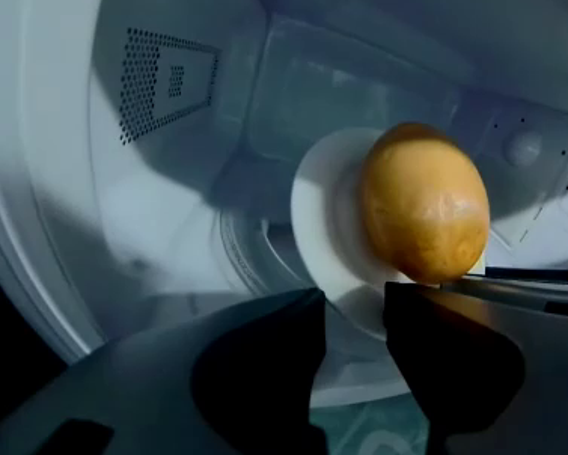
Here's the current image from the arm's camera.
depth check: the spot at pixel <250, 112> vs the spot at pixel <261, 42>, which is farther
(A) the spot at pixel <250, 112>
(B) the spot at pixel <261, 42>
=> A
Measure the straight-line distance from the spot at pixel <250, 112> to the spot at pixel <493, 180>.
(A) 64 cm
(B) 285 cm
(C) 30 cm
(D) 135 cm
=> C
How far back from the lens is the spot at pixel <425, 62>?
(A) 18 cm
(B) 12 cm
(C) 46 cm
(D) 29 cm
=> A
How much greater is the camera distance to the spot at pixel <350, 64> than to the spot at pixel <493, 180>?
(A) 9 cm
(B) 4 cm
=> B
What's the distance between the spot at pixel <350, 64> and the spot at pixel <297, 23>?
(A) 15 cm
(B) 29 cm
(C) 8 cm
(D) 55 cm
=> C
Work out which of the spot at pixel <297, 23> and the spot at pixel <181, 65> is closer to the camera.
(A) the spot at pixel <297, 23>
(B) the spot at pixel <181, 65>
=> B
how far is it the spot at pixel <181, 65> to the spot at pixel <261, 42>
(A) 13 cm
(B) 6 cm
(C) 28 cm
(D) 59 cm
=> A
